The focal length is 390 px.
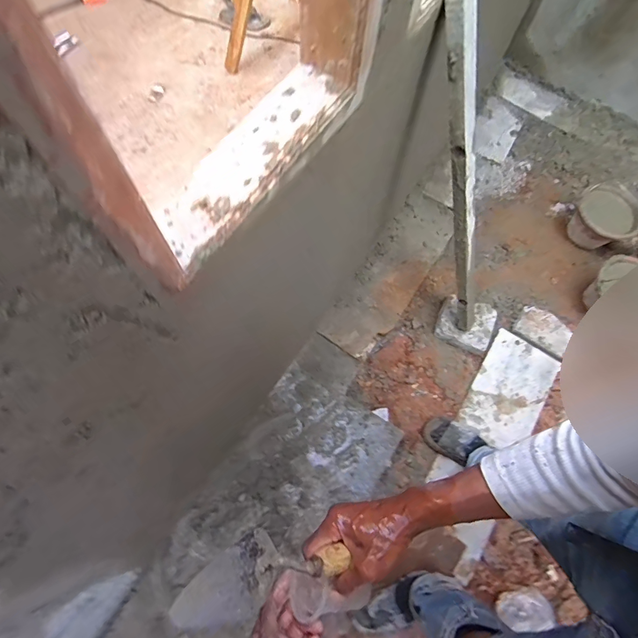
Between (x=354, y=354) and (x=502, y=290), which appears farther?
(x=502, y=290)

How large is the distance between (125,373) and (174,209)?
21.7 cm

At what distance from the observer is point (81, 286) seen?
327 millimetres

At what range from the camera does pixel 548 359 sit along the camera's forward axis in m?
1.537

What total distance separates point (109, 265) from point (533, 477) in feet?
1.527

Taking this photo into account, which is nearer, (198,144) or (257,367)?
(257,367)

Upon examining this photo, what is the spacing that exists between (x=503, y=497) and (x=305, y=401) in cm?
93.8

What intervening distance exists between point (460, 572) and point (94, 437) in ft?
4.150

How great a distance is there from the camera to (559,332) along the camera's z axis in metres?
1.554

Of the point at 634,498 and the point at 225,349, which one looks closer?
the point at 634,498

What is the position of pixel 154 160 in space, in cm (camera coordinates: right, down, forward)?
(-80.2, -77.6, 192.7)

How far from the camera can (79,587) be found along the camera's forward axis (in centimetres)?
69.6

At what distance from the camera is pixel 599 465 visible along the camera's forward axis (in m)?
0.388

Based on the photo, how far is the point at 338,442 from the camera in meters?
1.284

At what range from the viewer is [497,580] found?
4.126 ft

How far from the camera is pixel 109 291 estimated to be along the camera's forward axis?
36.0cm

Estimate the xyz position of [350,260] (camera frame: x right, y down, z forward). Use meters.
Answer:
(0.127, -0.238, 1.593)

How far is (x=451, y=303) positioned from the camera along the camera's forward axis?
4.931 feet

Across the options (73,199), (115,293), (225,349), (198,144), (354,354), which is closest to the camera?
(73,199)

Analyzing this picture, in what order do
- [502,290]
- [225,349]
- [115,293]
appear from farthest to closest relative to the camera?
[502,290] > [225,349] > [115,293]

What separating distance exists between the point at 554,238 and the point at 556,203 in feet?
0.778

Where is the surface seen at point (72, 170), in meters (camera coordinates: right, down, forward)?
(-0.165, -0.099, 0.264)

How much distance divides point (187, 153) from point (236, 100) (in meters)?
0.438
